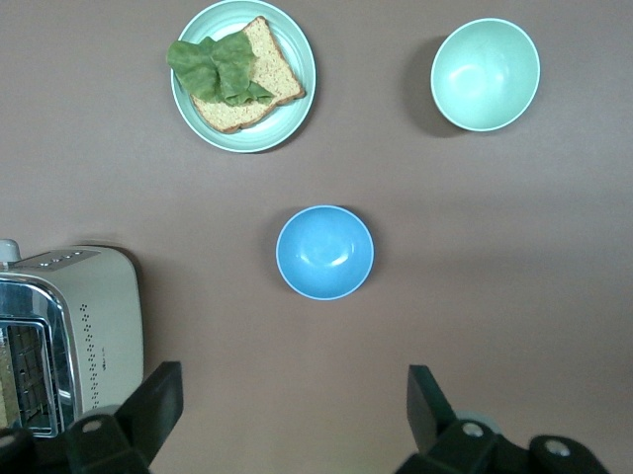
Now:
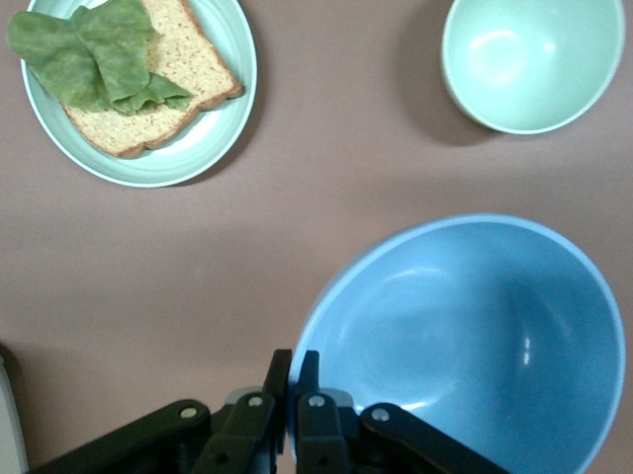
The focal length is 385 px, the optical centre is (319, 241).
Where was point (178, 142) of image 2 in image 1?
[261, 124]
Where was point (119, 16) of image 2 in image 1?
[234, 45]
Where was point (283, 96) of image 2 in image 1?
[329, 99]
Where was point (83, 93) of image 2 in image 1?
[208, 91]
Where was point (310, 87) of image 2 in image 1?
[347, 94]
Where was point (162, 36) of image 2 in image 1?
[258, 58]
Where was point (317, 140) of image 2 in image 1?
[350, 128]
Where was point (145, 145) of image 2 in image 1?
[241, 125]
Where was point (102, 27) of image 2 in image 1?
[224, 52]
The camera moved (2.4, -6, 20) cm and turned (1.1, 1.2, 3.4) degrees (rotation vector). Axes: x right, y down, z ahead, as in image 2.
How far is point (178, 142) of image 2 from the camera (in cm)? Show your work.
In image 1: (261, 124)
Lens distortion: small
With the camera's turn undone = (261, 124) rotated by (-1.1, -1.2, -3.4) degrees = (246, 135)
Shift in x = 246 - 178 = 68 px
Pixels from centre = 246 - 319 = -73 px
Depth = (focal length * move right - pixels from centre * move ahead) / shift = (385 * 2.4 - (-73) * 20) / 68 = (924 - (-1460)) / 68 = 2384 / 68 = 35.1 cm
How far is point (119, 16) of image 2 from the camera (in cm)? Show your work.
In image 1: (234, 45)
Lens distortion: small
With the camera's turn undone = (234, 45) rotated by (-1.1, -1.2, -3.4) degrees = (215, 59)
Shift in x = 215 - 119 = 96 px
Pixels from centre = 215 - 319 = -104 px
Depth = (focal length * move right - pixels from centre * move ahead) / shift = (385 * 2.4 - (-104) * 20) / 96 = (924 - (-2080)) / 96 = 3004 / 96 = 31.3 cm
